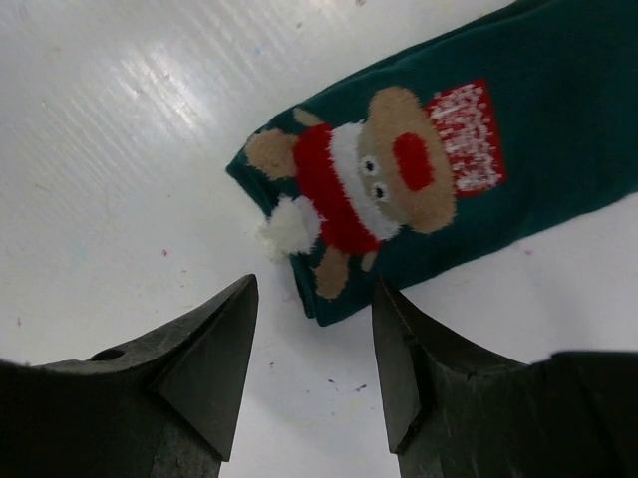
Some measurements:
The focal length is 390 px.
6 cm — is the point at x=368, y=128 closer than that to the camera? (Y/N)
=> N.
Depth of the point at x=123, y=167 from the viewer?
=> 15.8 cm.
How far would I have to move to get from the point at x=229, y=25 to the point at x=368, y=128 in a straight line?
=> 6.2 cm.
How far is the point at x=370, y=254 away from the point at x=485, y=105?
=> 7.1 cm.
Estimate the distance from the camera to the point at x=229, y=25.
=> 13.9 cm.
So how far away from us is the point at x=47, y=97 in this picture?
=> 14.8 cm.
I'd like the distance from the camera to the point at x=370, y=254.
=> 16.2 cm.
